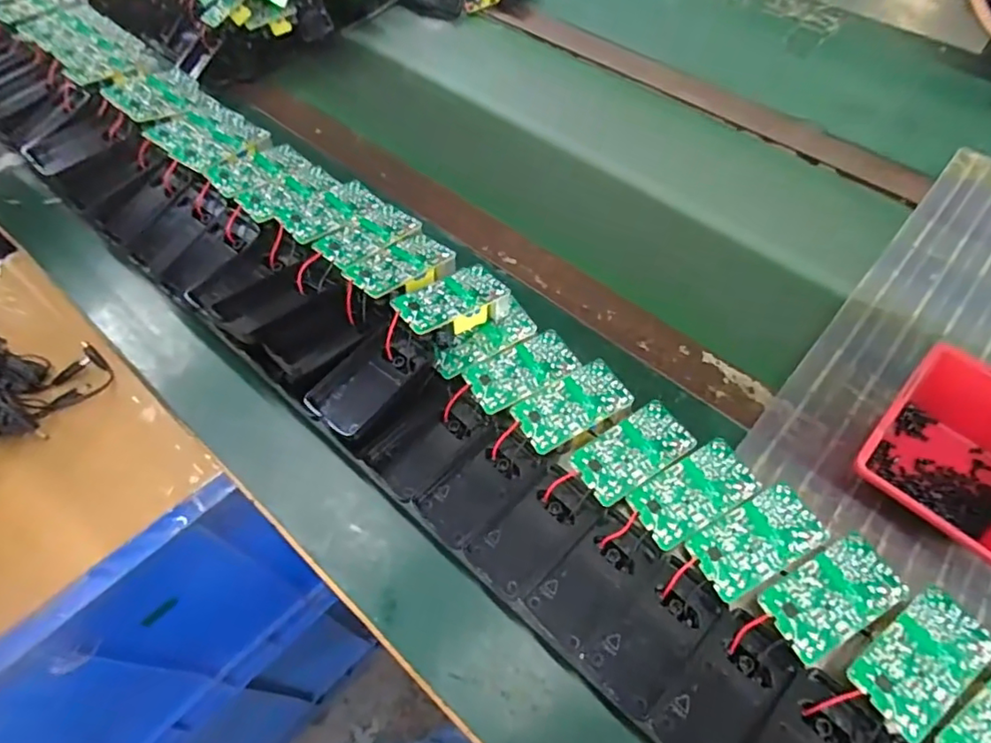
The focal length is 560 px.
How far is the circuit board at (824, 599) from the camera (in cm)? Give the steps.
Edges: (781, 634), (881, 559)
Actual size ~ 7.0 cm
Size in pixels = sqrt((881 - 781)**2 + (634 - 559)**2) = 125 px
Depth = focal length * actual size / size in pixels = 560 * 7.0 / 125 = 31.4 cm
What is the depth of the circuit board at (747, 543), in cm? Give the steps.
Edges: (703, 574), (807, 507)
Actual size ~ 7.2 cm
Size in pixels = sqrt((807 - 703)**2 + (574 - 507)**2) = 124 px
Depth = focal length * actual size / size in pixels = 560 * 7.2 / 124 = 32.5 cm
